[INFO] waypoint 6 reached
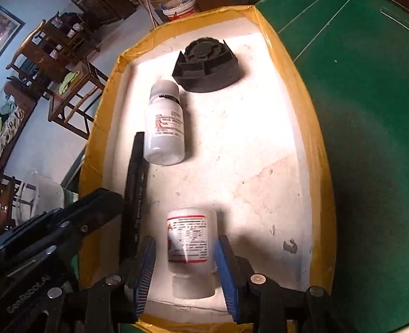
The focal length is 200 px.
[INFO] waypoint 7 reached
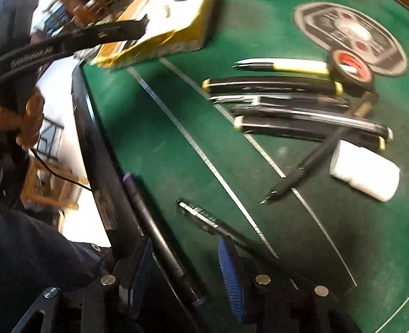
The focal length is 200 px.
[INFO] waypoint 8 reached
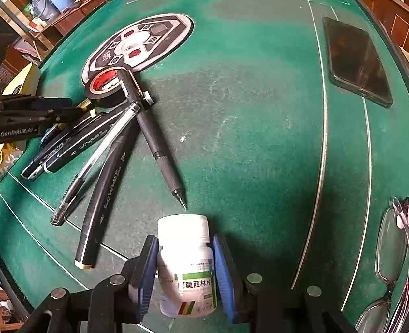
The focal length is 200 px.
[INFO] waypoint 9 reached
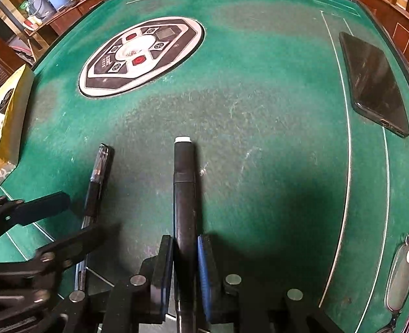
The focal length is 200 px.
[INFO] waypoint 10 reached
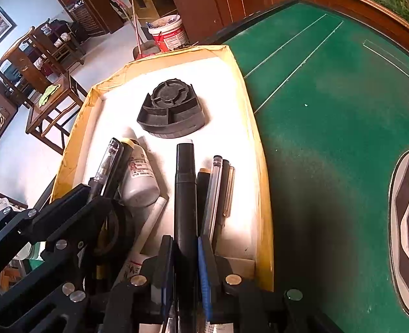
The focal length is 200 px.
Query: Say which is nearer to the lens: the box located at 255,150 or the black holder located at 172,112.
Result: The box.
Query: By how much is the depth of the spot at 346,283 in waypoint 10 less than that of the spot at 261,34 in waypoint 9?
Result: 0.095 meters.
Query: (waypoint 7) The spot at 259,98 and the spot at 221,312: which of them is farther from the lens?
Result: The spot at 259,98.
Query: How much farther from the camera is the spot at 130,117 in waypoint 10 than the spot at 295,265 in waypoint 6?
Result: 0.093 meters.
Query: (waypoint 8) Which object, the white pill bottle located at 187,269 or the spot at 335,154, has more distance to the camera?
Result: The spot at 335,154.
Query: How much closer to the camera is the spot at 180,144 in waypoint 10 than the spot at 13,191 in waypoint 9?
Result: 0.039 meters.
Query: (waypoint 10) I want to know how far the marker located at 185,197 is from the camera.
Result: 0.125 meters.
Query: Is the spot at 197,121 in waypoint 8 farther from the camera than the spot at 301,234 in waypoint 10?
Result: Yes.
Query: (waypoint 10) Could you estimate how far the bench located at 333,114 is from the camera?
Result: 0.183 meters.
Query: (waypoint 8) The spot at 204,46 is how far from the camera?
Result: 0.211 meters.
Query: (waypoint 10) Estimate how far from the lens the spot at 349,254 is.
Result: 0.122 meters.
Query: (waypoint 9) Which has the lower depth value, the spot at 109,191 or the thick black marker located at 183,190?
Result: The thick black marker located at 183,190.
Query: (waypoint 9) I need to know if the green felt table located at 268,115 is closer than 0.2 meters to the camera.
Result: Yes.
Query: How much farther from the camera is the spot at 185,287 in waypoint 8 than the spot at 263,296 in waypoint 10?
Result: 0.022 meters.
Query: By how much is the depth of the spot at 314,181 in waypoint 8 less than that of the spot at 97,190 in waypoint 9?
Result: 0.022 meters.
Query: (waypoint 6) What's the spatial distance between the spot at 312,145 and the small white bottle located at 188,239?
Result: 0.092 meters.
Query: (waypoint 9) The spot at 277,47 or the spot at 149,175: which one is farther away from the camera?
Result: The spot at 277,47.
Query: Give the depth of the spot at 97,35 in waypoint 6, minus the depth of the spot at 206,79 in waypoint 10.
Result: 2.590 meters.
